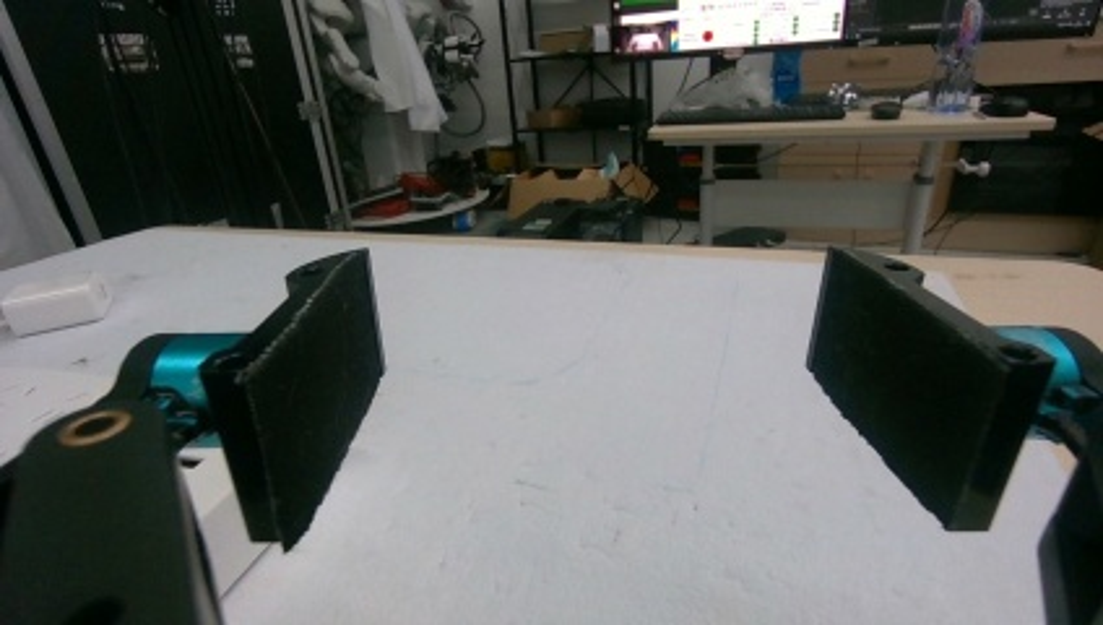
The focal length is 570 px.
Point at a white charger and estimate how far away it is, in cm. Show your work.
Position in the image: (48, 305)
Edges: (51, 278), (60, 327)
Size in the image = √((60 - 51)² + (327 - 278)²) = 50 px
True size ≈ 3.5 cm
Distance = focal length × true size / size in the image = 570 × 3.5 / 50 = 39.9 cm
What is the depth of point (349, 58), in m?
2.720
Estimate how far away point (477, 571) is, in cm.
17.8
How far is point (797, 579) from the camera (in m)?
0.167
